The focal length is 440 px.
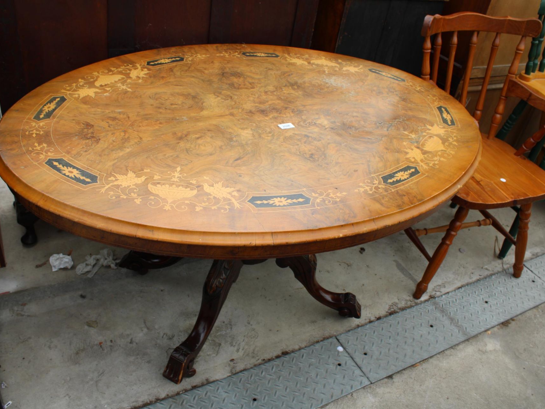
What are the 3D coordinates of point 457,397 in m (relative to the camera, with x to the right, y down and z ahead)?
(0.74, 0.77, 1.76)

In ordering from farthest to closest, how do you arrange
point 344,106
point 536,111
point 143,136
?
point 536,111, point 344,106, point 143,136

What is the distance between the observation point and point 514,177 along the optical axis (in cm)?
209

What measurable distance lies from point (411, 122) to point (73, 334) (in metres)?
1.56

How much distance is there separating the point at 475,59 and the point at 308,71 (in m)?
1.38

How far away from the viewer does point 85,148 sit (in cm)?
122

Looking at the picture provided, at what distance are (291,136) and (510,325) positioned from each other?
1525 mm

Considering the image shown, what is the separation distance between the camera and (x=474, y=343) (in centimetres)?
202

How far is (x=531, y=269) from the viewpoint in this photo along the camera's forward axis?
250 cm

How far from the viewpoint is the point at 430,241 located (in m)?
2.61

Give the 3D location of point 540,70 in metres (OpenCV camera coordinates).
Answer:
(1.49, -0.74, 2.45)

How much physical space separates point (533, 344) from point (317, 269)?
1.06 meters

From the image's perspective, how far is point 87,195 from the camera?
3.44 feet

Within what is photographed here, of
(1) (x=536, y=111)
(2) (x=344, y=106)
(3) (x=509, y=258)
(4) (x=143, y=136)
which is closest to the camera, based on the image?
(4) (x=143, y=136)

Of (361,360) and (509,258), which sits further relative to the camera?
(509,258)

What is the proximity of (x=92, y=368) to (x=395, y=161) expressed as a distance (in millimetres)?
1334

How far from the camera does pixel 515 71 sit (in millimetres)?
2180

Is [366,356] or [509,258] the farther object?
[509,258]

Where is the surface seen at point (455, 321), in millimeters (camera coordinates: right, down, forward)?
(874, 559, 2098)

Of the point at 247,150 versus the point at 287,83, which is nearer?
the point at 247,150

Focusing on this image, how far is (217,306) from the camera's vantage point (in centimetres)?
167

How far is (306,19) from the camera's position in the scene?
2.49 m

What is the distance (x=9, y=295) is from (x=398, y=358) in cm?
171
